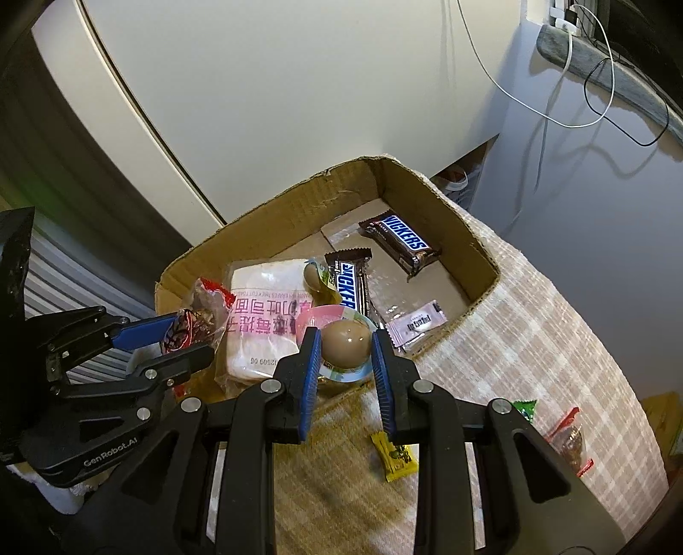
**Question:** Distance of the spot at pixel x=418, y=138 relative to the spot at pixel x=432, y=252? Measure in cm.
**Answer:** Around 23.3 centimeters

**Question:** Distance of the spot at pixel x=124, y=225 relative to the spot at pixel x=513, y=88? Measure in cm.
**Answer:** Around 78.2 centimeters

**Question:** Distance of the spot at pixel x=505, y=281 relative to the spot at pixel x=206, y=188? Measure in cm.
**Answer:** Around 30.2 centimeters

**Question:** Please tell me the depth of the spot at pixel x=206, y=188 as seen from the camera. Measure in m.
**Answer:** Around 0.221 meters

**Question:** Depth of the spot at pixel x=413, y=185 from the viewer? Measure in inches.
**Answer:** Around 8.8 inches

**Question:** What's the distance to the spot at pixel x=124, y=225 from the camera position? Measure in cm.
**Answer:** Around 28.8 centimeters

